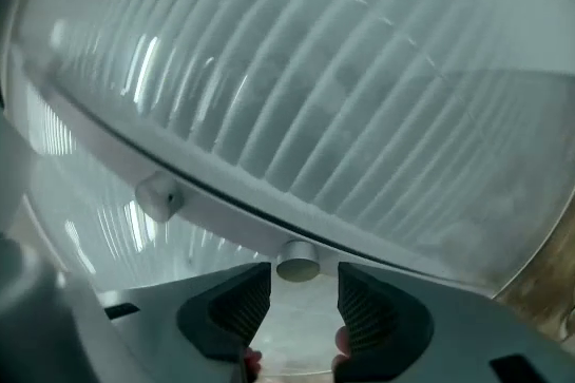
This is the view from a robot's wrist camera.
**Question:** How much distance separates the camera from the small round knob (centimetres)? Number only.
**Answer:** 9.5

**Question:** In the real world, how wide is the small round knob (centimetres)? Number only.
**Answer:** 2.7

